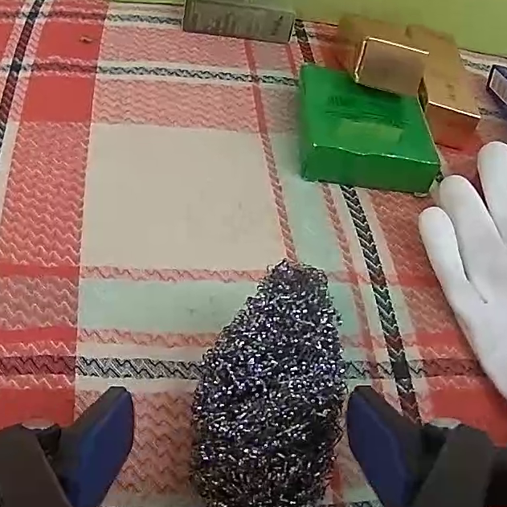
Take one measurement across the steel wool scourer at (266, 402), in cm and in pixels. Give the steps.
Physical span ≈ 3.6 cm
Endpoints: (198, 385), (342, 422)
Span in the image = √((342 - 198)² + (422 - 385)²) = 149 px
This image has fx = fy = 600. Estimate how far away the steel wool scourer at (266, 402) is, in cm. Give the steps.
Depth = focal length · physical span / span in the image = 600 · 3.6 / 149 = 14.5 cm
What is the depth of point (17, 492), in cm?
7.6
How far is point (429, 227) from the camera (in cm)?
23.1
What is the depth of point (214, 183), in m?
0.246
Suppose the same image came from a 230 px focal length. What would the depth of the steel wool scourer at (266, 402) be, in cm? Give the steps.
Depth = focal length · physical span / span in the image = 230 · 3.6 / 149 = 5.6 cm
